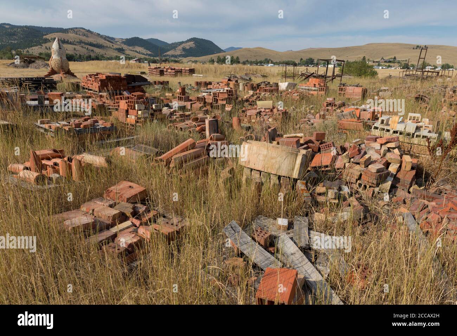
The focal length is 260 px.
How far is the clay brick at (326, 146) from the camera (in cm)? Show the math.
Endpoints: (319, 148), (334, 144)
Physical size ≈ 33.3 cm
Size in pixels = √((334 − 319)² + (148 − 144)²) = 16 px
Distance = focal length × physical size / size in pixels = 260 × 33.3 / 16 = 541.1 cm
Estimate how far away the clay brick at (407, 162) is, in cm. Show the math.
Endpoints: (406, 155), (406, 171)
Physical size ≈ 29.0 cm
Size in pixels = 171 − 155 = 16 px
Distance = focal length × physical size / size in pixels = 260 × 29.0 / 16 = 471.2 cm
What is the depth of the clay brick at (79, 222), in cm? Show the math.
Endpoints: (64, 226), (94, 217)
Physical size ≈ 36.7 cm
Size in pixels = √((94 − 64)² + (226 − 217)²) = 31 px
Distance = focal length × physical size / size in pixels = 260 × 36.7 / 31 = 307.8 cm
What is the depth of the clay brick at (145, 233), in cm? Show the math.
Endpoints: (137, 230), (153, 230)
Physical size ≈ 19.0 cm
Size in pixels = 153 − 137 = 16 px
Distance = focal length × physical size / size in pixels = 260 × 19.0 / 16 = 308.8 cm
